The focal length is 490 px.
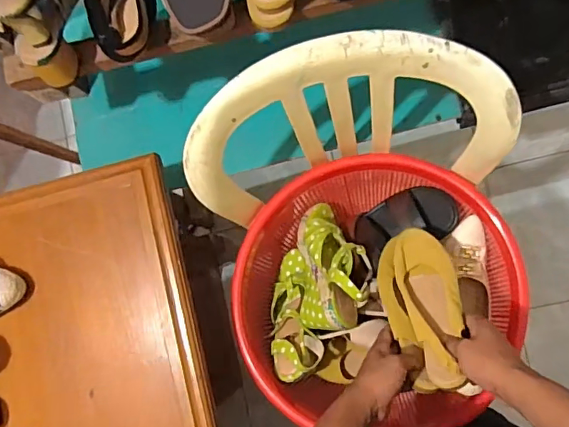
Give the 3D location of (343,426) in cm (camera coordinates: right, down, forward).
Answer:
(6.6, 23.3, 50.8)

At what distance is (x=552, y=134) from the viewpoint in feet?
4.299

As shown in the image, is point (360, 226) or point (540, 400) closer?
point (540, 400)

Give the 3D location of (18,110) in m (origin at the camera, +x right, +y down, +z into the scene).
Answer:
(-0.895, -0.336, 1.760)

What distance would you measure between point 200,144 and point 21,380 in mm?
435

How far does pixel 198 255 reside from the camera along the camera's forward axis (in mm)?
1313

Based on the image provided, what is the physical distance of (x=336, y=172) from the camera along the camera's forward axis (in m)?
0.806

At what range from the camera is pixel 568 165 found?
4.260 ft

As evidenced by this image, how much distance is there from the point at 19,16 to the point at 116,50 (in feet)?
0.340

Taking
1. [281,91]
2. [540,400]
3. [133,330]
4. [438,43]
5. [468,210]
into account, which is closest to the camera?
[540,400]

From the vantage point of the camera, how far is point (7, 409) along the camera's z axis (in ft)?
2.325

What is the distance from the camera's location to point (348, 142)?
785 millimetres

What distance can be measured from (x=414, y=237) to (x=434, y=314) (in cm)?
12.7

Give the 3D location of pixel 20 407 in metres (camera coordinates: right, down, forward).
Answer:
(-0.381, 0.285, 0.707)

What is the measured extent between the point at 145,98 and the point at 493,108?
57.4cm

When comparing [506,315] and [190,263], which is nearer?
[506,315]

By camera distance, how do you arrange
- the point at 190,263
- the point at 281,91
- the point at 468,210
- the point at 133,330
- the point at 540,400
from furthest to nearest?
1. the point at 190,263
2. the point at 468,210
3. the point at 133,330
4. the point at 281,91
5. the point at 540,400

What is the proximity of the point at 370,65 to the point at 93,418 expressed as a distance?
23.90 inches

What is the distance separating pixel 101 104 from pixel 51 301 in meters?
0.371

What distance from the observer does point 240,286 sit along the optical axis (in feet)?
2.583

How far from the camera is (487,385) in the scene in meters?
0.525

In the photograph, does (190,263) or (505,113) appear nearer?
(505,113)

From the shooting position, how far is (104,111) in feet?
3.003
